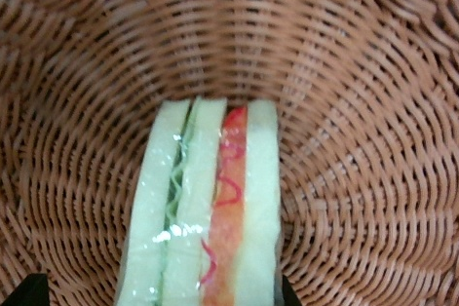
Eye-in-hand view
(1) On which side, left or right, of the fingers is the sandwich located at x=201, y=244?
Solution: right
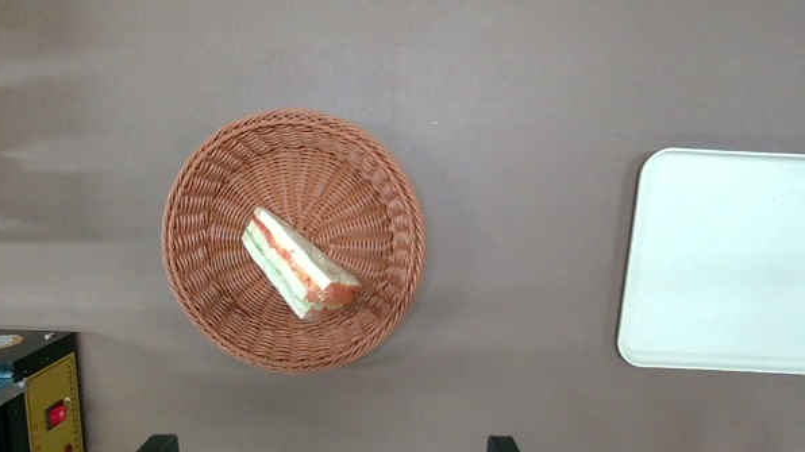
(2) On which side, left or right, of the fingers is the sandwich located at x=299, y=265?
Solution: left
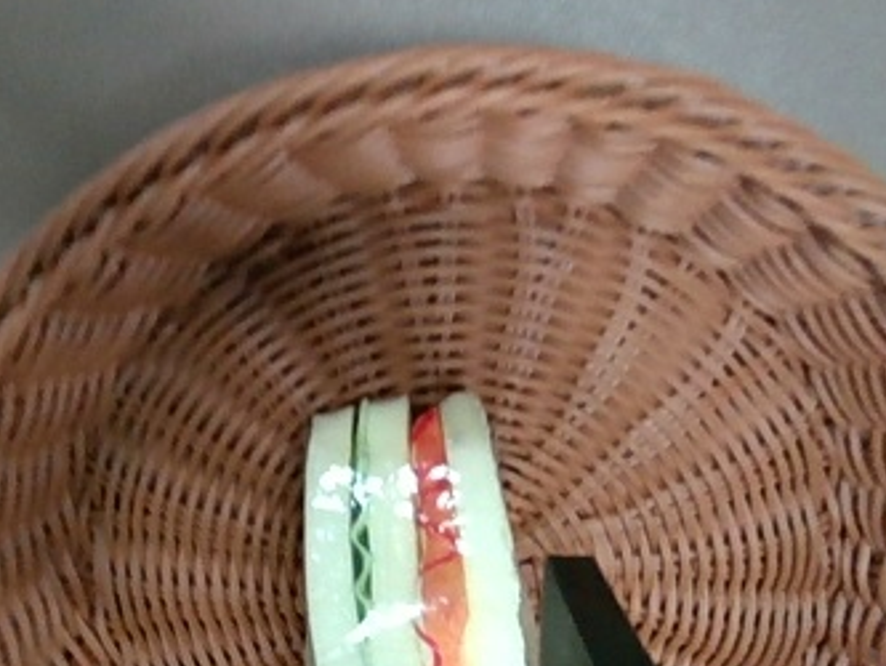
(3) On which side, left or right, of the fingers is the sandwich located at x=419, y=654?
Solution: right
